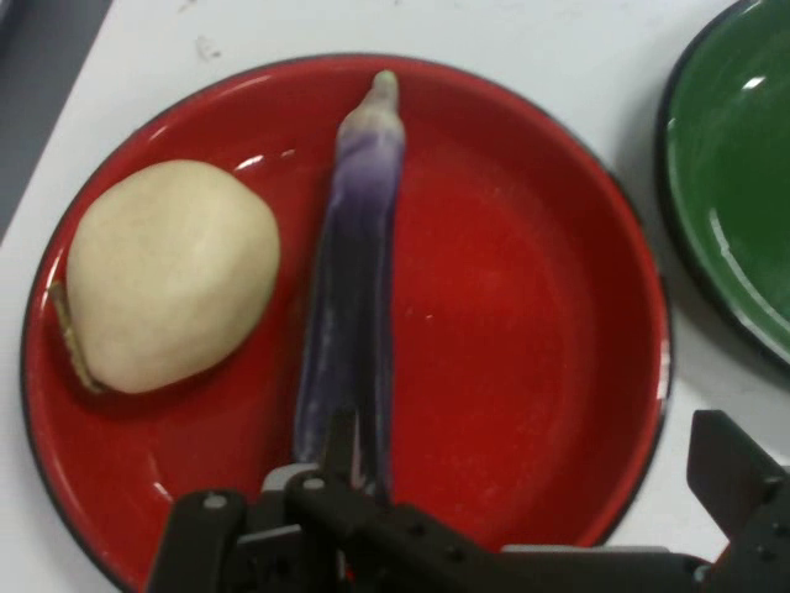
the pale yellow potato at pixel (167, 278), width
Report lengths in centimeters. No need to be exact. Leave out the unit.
9

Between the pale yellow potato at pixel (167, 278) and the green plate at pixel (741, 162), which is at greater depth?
green plate

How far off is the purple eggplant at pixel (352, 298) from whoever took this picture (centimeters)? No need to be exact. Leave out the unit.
28

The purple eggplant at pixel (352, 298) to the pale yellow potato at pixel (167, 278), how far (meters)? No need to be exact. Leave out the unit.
0.07

